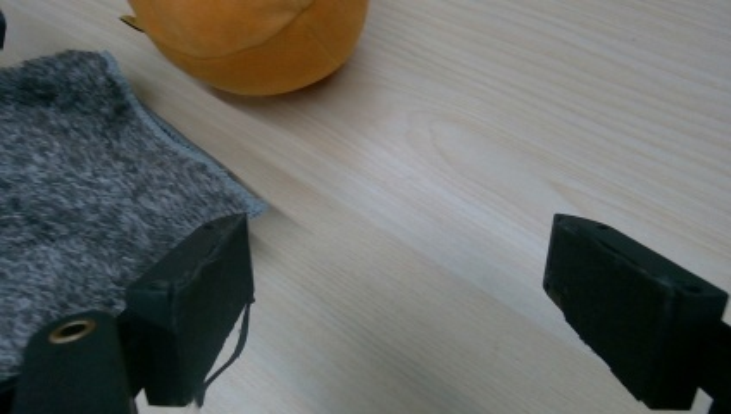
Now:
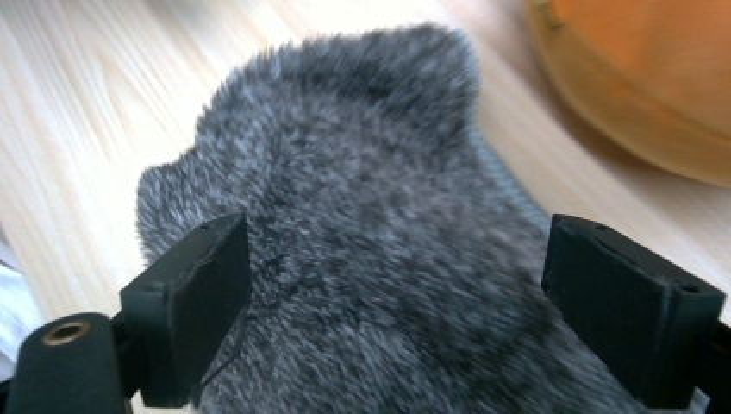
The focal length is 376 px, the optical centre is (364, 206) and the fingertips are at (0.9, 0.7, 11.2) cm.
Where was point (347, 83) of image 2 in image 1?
[21, 95]
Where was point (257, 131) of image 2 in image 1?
out of view
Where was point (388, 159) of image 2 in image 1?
[65, 137]
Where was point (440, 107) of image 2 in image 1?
[96, 97]
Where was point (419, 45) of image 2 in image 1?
[65, 61]
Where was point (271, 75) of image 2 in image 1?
out of view
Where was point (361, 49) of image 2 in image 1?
[21, 71]
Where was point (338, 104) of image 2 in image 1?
[16, 111]
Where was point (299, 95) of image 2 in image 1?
out of view
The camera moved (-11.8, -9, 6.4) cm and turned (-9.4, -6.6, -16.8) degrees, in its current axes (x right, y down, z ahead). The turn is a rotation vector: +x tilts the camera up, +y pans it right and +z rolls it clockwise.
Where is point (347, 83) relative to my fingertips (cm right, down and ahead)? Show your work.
Match in image 1: (21, 95)
Lens distortion: small
With the camera's turn undone = (21, 95) rotated by (9.4, 6.6, 16.8) degrees = (122, -52)
Parallax in x = 122 - 347 = -225 px
Pixels from centre = 122 - 364 = -242 px
Depth = (focal length * move right - pixels from centre * move ahead) / parallax = (376 * (-11.8) - (-242) * 6.4) / (-225) = (-4436.8 - (-1548.8)) / (-225) = -2888 / (-225) = 12.8 cm
Right of the camera = (x - centre x) * depth / focal length = (347 - 364) * 12.8 / 376 = -0.6 cm
Down from the camera = (y - centre y) * depth / focal length = (83 - 206) * 12.8 / 376 = -4.2 cm
From the fingertips = (right, down, depth) - fingertips = (-0.6, -4.2, 12.8) - (0.9, 0.7, 11.2) = (-1.5, -4.9, 1.6) cm
Is that point where the fingertips would close? no
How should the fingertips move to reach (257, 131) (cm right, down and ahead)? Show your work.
Match in image 1: out of view, so can't triangulate
Depth by eye ~ 11.8 cm
Right of the camera = (x - centre x) * depth / focal length = (257 - 364) * 11.8 / 376 = -3.4 cm
Down from the camera = (y - centre y) * depth / focal length = (131 - 206) * 11.8 / 376 = -2.4 cm
From the fingertips = (right, down, depth) - fingertips = (-3.4, -2.4, 11.8) - (0.9, 0.7, 11.2) = (-4.3, -3.1, 0.6) cm
Is that point where the fingertips would close? no
